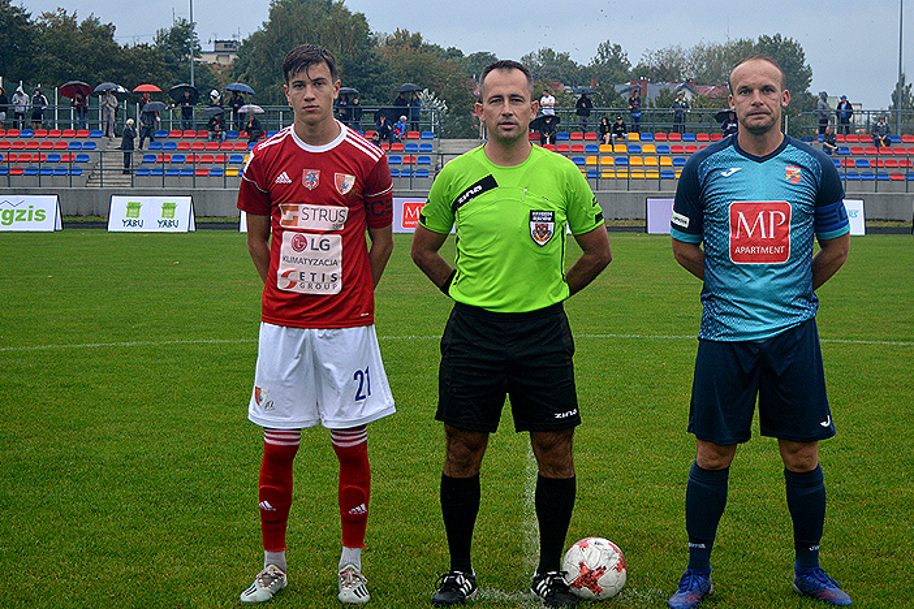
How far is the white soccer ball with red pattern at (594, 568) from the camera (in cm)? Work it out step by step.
Endpoints: (562, 568), (626, 568)
True size: about 28.5 cm
Size in the image = 626 - 562 = 64 px
Focal length: about 960 px
Depth = focal length * true size / size in the image = 960 * 28.5 / 64 = 427.5 cm
